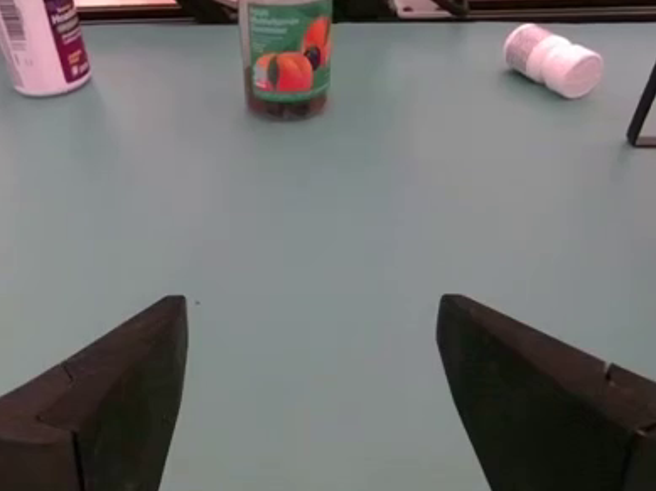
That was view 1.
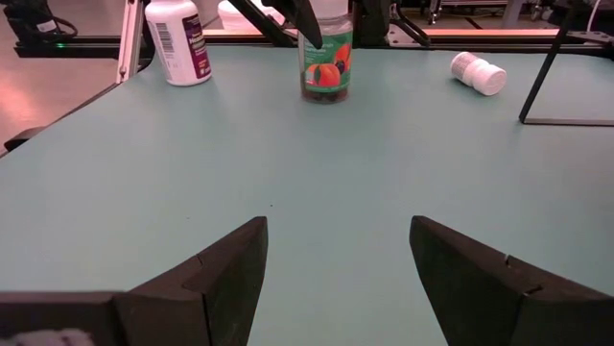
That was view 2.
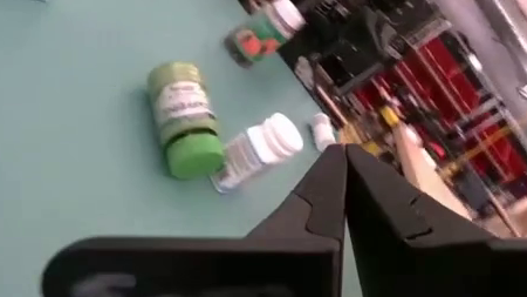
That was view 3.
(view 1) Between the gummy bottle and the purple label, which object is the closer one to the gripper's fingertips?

The gummy bottle

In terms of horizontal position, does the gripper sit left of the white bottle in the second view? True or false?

False

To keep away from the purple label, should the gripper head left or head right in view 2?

Right

